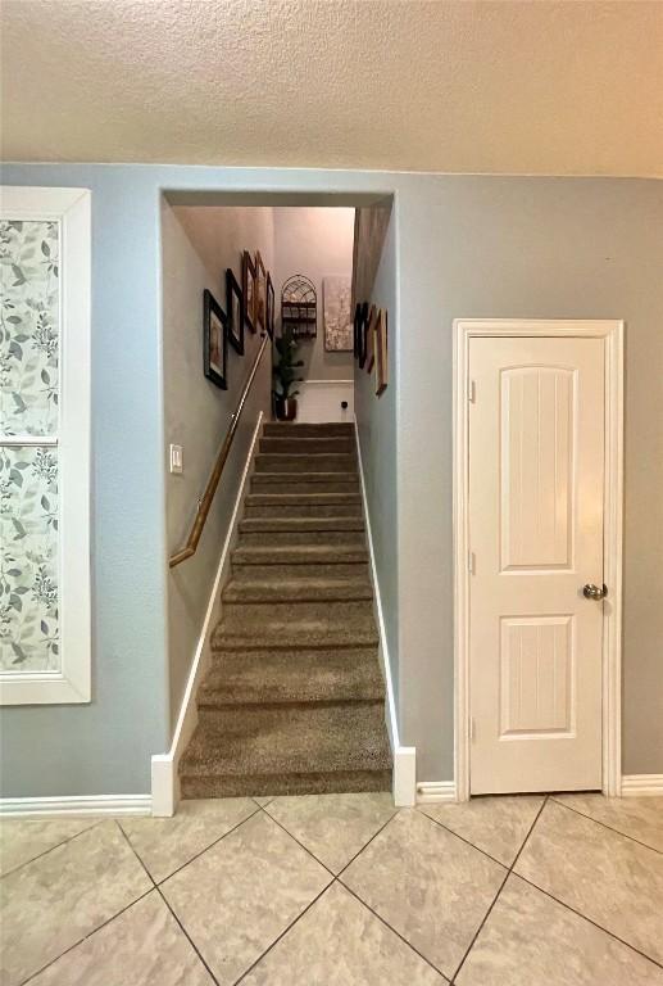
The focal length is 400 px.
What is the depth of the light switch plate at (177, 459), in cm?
176.9
